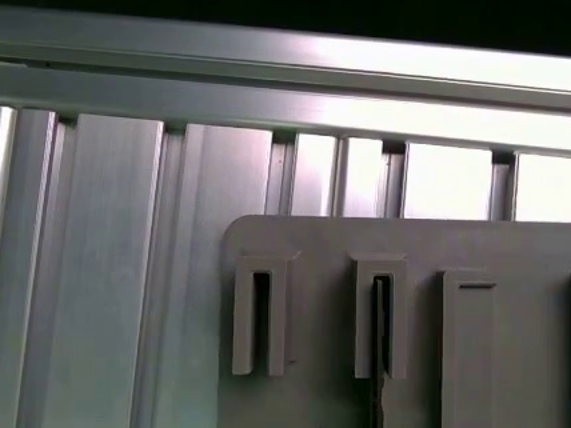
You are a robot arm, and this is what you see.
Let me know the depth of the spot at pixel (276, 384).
18 centimetres
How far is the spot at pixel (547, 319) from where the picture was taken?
17 centimetres
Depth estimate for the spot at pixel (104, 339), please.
19 centimetres
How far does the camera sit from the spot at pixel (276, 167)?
19 centimetres
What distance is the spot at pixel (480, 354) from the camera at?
17 centimetres
